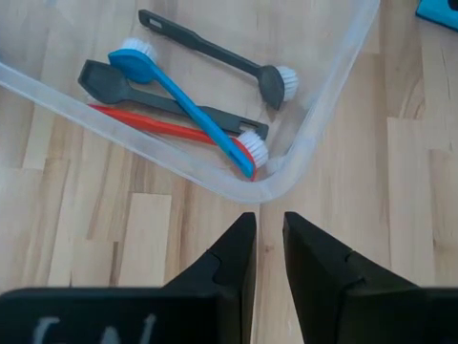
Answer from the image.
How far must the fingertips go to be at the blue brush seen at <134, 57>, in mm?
Measured from the fingertips, the blue brush seen at <134, 57> is 272 mm away.
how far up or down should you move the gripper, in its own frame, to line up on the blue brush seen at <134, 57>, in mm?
For the arm to point straight at the blue brush seen at <134, 57>, its up/down shift in the tool frame is 61 mm up.
